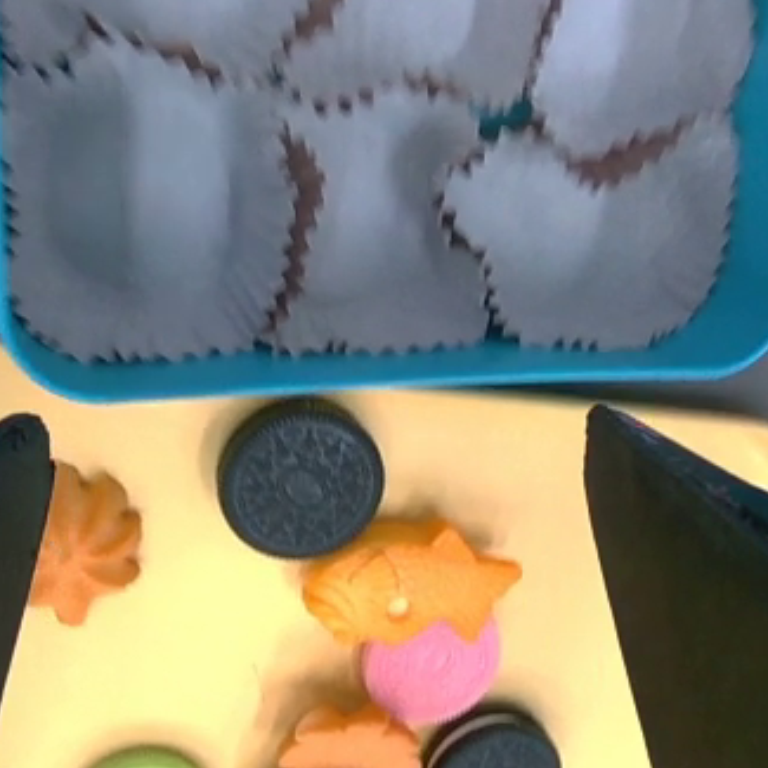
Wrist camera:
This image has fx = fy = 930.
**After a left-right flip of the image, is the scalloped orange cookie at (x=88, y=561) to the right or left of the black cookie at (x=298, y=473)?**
Right.

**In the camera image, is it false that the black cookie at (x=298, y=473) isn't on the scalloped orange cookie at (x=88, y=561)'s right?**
Yes.

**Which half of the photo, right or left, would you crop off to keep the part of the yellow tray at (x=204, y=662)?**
Right.

